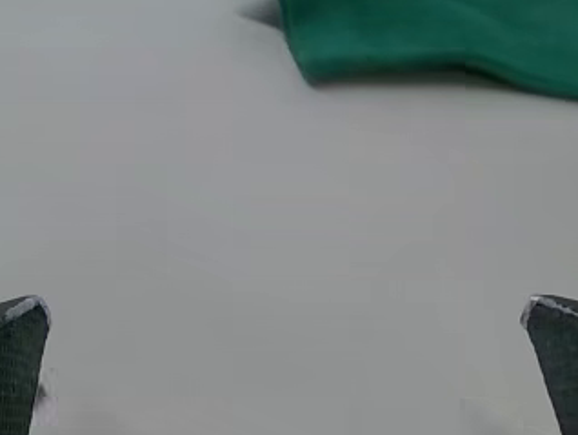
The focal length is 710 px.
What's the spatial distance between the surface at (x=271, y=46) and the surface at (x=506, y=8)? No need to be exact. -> 0.08 m
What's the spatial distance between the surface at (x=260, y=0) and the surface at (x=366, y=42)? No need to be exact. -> 0.05 m
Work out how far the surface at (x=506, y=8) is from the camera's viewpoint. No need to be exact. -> 0.24 m
